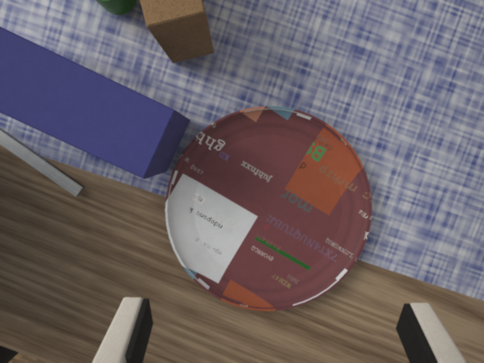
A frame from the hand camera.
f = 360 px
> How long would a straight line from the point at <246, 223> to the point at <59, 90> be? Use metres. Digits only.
0.155
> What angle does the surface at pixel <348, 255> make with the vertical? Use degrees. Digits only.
62
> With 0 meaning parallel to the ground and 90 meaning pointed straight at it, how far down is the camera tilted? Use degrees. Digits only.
85
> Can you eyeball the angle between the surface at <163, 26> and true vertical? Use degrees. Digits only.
1
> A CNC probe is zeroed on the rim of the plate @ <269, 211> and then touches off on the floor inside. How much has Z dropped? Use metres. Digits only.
0.009
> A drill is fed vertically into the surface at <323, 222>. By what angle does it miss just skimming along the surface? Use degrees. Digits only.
90
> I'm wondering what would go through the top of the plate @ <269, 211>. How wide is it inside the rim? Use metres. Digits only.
0.151
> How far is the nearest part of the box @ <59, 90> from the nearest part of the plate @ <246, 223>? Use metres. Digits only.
0.005
